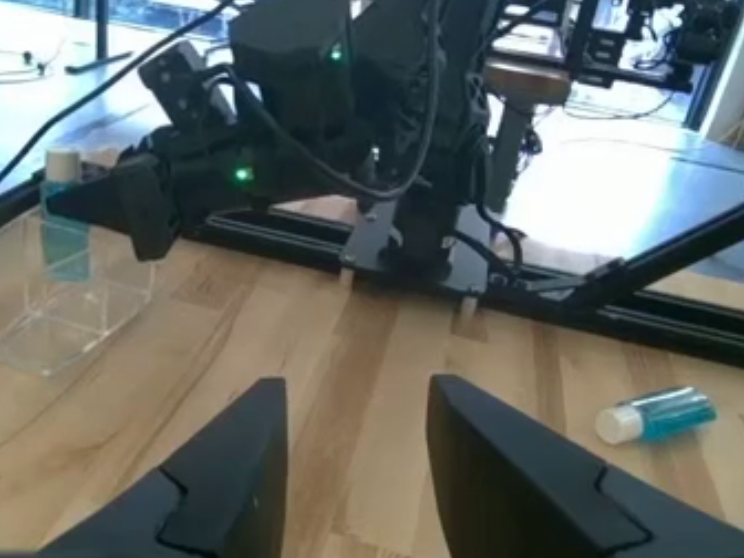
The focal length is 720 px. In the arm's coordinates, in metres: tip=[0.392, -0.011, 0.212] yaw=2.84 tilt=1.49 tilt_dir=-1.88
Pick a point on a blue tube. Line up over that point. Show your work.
Blue tube: pixel (67, 231)
Where the gripper would land: below the image
Gap right in the image: about -0.150 m
Gap up in the image: about 0.355 m
Image right, in the arm's axes = (cos(yaw), sin(yaw)) = (cos(2.84), sin(2.84)) = (-0.955, 0.297)
Image up, in the arm's axes = (-sin(yaw), cos(yaw)) = (-0.297, -0.955)
Move = gap right * image right + gap up * image up = -0.150 * (-0.955, 0.297) + 0.355 * (-0.297, -0.955) = (0.038, -0.384) m
New position = tip + move = (0.392, -0.011) + (0.038, -0.384) = (0.430, -0.395) m
Length of the move = sqrt(0.038^2 + (-0.384)^2) = 0.386 m
Already lined up (within 0.02 m)? 0.386 >= 0.02, so no
